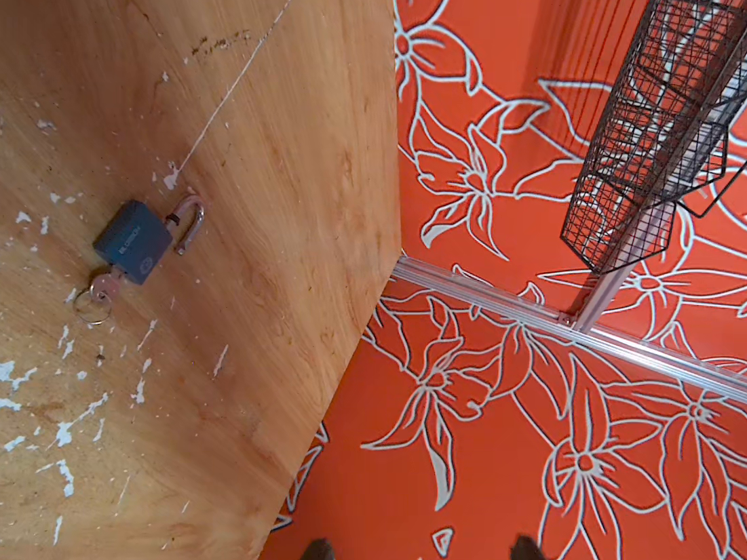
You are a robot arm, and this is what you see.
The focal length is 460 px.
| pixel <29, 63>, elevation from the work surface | 0 cm |
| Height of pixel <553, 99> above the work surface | 21 cm |
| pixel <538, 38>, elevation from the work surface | 17 cm |
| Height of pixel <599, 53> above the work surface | 24 cm |
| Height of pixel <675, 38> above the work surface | 31 cm |
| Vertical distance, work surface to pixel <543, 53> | 18 cm |
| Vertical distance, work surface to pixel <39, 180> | 0 cm |
